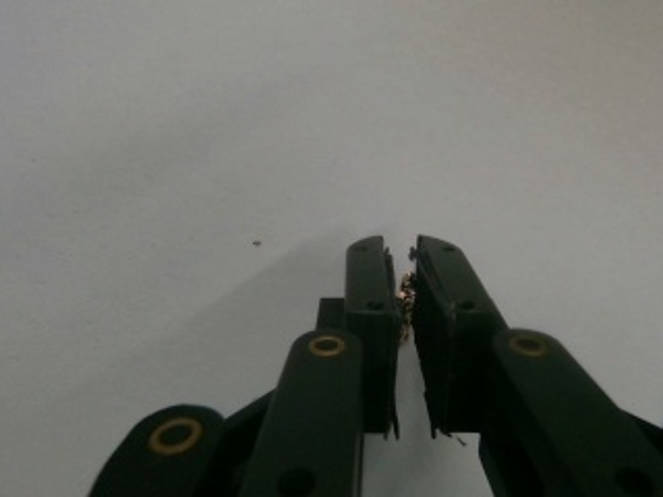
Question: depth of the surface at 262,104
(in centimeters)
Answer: 14.5 centimeters from the camera.

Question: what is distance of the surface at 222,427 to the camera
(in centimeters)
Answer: Looks like 5.8 centimeters.

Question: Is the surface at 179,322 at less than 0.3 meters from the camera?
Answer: Yep

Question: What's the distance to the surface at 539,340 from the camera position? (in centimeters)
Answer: Approximately 6.8 centimeters.

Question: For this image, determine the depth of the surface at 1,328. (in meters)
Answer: Maybe 0.107 meters.

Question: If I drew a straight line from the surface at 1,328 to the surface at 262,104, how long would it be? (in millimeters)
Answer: Approximately 93 millimeters.

